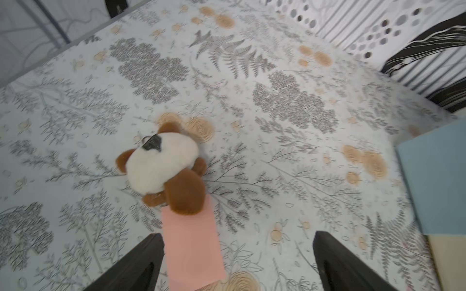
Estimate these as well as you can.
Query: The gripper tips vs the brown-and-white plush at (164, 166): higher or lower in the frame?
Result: In the frame, the gripper tips appear lower than the brown-and-white plush at (164, 166).
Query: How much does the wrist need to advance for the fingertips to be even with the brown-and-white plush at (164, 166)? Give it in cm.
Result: 7.4 cm along the approach axis.
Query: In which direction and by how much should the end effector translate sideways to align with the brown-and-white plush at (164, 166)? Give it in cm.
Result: From here, 7.1 cm to the left.
